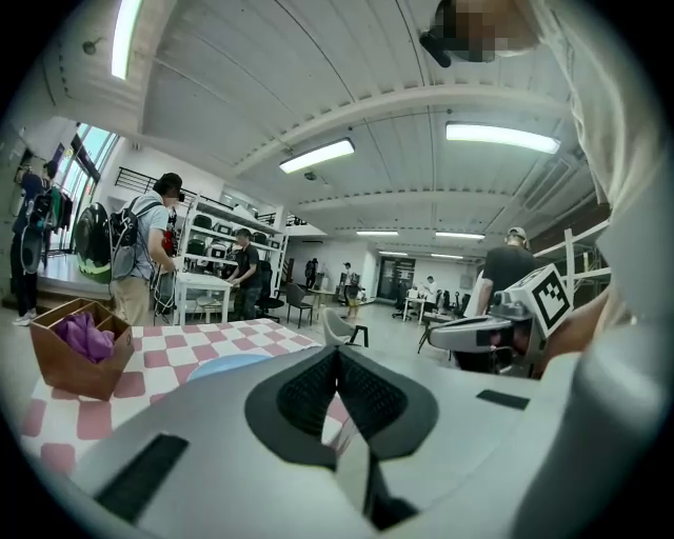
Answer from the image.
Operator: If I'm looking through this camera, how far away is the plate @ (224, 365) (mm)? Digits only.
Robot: 298
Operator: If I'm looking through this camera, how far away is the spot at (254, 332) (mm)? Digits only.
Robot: 575
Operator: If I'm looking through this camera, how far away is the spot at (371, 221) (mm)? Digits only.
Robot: 4623
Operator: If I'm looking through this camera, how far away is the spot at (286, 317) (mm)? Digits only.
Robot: 3321
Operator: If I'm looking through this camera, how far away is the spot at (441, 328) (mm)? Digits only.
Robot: 174
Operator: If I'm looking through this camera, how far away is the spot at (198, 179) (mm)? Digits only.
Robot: 4848
